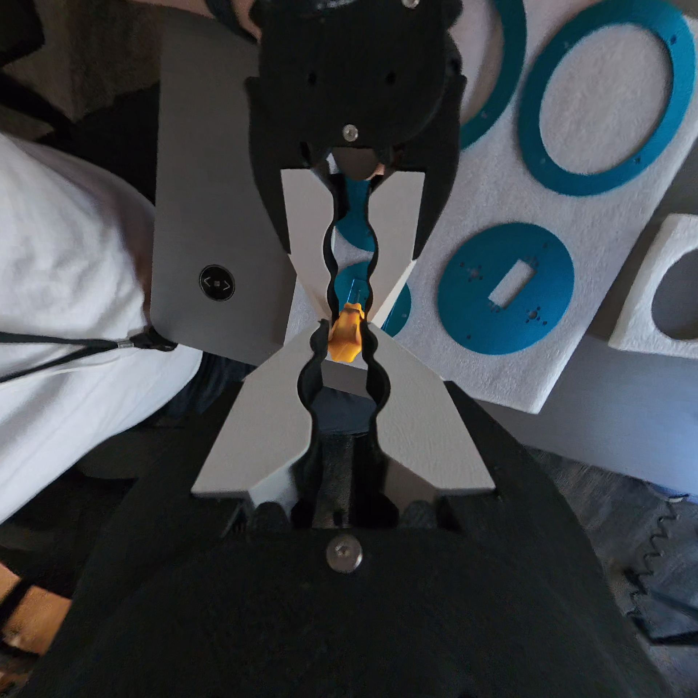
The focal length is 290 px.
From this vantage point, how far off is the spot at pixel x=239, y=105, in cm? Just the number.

23.3

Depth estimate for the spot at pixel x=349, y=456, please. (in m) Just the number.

1.225

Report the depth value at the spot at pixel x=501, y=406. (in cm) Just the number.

31.7

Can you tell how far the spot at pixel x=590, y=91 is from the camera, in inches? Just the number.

8.5

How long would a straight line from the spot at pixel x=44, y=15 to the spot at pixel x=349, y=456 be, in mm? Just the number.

1655

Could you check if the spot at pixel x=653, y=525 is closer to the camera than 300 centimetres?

yes

